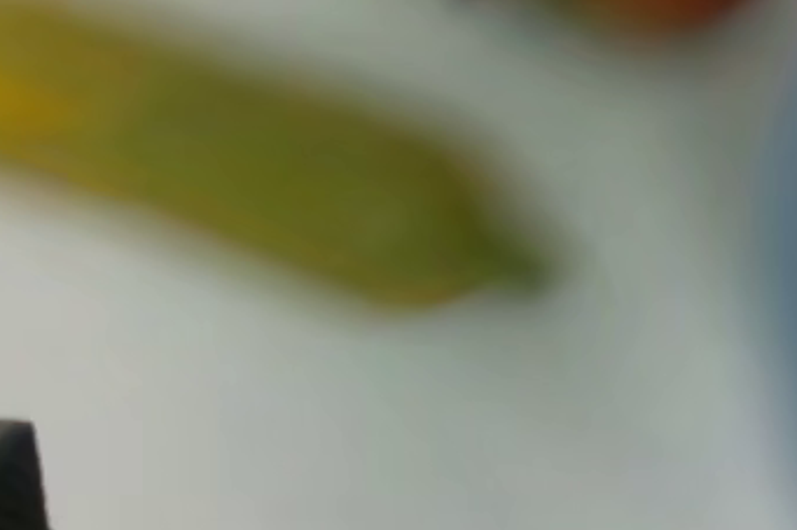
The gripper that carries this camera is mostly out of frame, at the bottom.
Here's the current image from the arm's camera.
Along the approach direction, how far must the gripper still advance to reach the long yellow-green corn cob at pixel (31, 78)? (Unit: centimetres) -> 18.4 centimetres
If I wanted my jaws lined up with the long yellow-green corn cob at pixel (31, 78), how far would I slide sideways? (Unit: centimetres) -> left 9.8 centimetres
